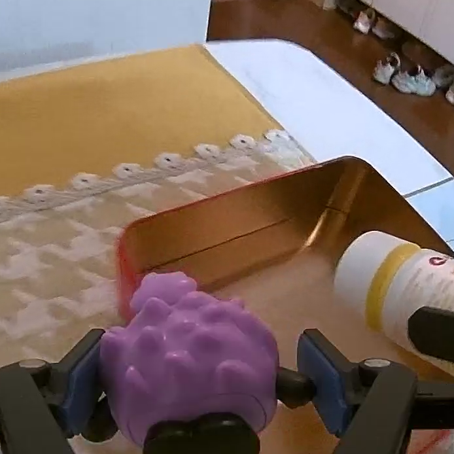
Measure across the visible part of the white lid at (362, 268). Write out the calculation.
Physical span ≈ 3.7 cm
Endpoints: (341, 300), (386, 233)
Span in the image = √((386 - 341)² + (300 - 233)²) = 81 px
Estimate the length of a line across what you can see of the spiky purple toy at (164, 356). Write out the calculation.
Physical span ≈ 4.7 cm
Endpoints: (100, 364), (276, 344)
Span in the image = √((276 - 100)² + (364 - 344)²) = 177 px
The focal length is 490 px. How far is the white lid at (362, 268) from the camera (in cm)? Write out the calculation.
Distance from the camera = focal length × physical span / span in the image = 490 × 3.7 / 81 = 22.4 cm
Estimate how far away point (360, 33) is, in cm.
234.3
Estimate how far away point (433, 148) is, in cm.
172.3
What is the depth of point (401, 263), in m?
0.193
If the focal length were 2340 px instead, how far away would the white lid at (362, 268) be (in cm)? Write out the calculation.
Distance from the camera = focal length × physical span / span in the image = 2340 × 3.7 / 81 = 106.9 cm
